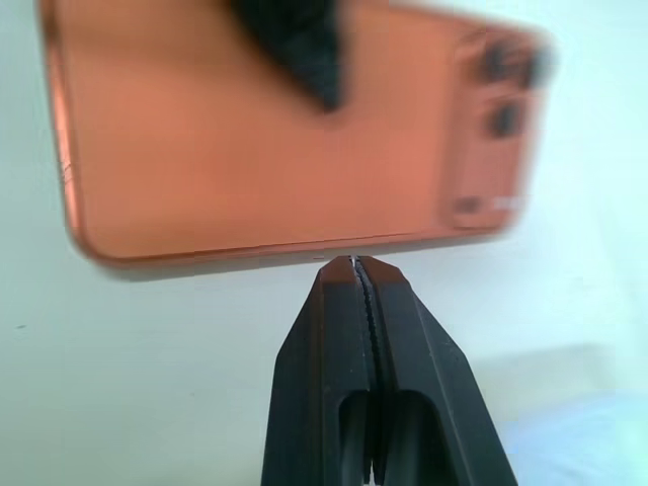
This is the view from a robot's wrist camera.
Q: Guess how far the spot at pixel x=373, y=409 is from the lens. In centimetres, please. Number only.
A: 6.0
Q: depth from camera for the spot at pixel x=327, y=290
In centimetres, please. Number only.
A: 7.5
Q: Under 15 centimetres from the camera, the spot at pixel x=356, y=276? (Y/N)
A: Y.
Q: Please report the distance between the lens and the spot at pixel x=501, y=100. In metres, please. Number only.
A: 0.227
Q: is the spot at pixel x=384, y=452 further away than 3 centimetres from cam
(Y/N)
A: Y.
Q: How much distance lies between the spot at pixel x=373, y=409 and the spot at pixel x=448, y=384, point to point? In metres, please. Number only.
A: 0.012
